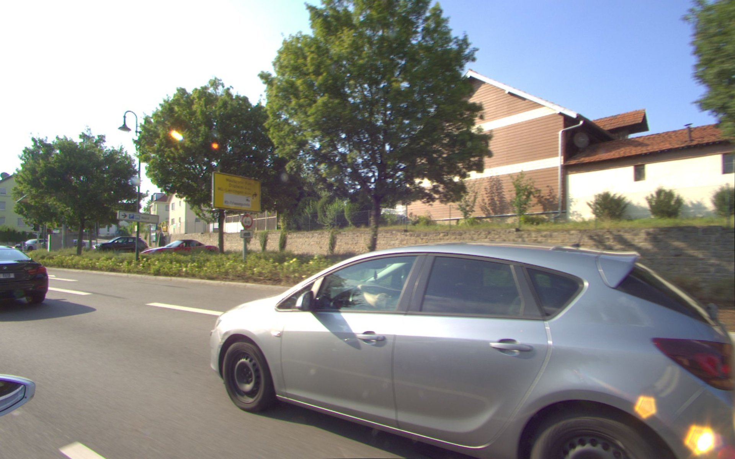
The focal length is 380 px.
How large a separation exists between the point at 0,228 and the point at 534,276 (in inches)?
3231

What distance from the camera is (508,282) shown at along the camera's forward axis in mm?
2402

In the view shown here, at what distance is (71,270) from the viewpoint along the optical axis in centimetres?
1823

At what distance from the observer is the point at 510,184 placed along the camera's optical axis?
20139 mm

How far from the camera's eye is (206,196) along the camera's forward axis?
16179 mm

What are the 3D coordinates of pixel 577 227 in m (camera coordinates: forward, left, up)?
(15.61, -8.72, 0.35)

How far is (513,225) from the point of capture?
59.7 ft

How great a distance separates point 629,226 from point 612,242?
85 centimetres

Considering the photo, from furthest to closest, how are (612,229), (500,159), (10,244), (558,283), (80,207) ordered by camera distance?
(10,244) > (80,207) > (500,159) > (612,229) > (558,283)

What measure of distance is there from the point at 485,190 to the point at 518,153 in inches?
101

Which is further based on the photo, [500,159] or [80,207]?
[80,207]

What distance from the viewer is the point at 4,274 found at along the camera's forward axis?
7911 millimetres

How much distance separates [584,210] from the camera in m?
17.5

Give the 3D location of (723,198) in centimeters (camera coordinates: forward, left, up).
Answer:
(1344, -1271, 132)

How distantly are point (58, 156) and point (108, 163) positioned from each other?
2.38 m

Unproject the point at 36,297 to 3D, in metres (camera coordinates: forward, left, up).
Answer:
(9.02, 7.96, -1.40)

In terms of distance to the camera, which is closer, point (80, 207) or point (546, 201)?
point (546, 201)

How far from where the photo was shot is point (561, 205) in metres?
18.1

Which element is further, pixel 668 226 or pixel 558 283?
pixel 668 226

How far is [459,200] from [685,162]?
35.5 feet

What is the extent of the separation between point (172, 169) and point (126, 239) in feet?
78.5

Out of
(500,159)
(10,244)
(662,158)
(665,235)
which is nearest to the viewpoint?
(665,235)

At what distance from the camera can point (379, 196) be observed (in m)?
12.2
